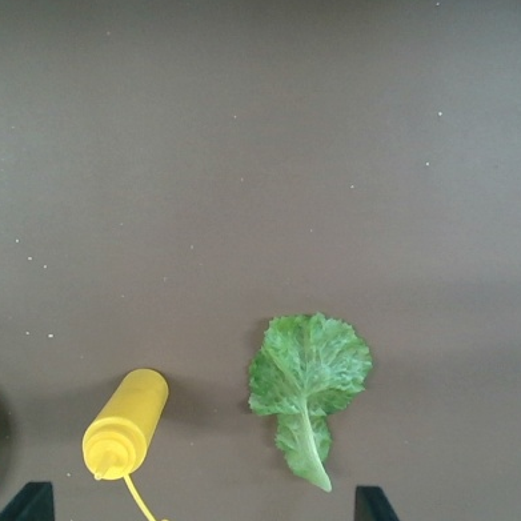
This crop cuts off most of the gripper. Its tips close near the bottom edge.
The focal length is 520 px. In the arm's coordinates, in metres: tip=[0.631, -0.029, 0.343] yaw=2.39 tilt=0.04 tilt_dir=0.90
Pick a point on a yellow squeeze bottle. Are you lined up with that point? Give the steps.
Yellow squeeze bottle: at (116, 440)
Where the gripper would land: (227, 317)
Gap right in the picture ≈ -0.077 m
Gap up in the picture ≈ -0.062 m
Picture right, in the arm's axes = (cos(yaw), sin(yaw)) = (cos(2.39), sin(2.39)) = (-0.731, 0.683)
Picture up, in the arm's axes = (-sin(yaw), cos(yaw)) = (-0.683, -0.731)
Move = gap right * picture right + gap up * picture up = -0.077 * (-0.731, 0.683) + (-0.062) * (-0.683, -0.731) = (0.099, -0.007) m
New position = tip + move = (0.631, -0.029) + (0.099, -0.007) = (0.730, -0.036) m
Distance to move = sqrt(0.099^2 + (-0.007)^2) = 0.099 m
Lined up (within 0.02 m)? 0.099 >= 0.02, so no
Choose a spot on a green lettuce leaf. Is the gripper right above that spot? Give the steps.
Green lettuce leaf: at (312, 364)
Where the gripper would land: (227, 317)
Gap right in the picture ≈ 0.081 m
Gap up in the picture ≈ -0.043 m
Picture right, in the arm's axes = (cos(yaw), sin(yaw)) = (cos(2.39), sin(2.39)) = (-0.731, 0.683)
Picture up, in the arm's axes = (-sin(yaw), cos(yaw)) = (-0.683, -0.731)
Move = gap right * picture right + gap up * picture up = 0.081 * (-0.731, 0.683) + (-0.043) * (-0.683, -0.731) = (-0.030, 0.087) m
New position = tip + move = (0.631, -0.029) + (-0.030, 0.087) = (0.601, 0.058) m
Distance to move = sqrt((-0.030)^2 + 0.087^2) = 0.092 m
Lined up (within 0.02 m)? 0.092 >= 0.02, so no
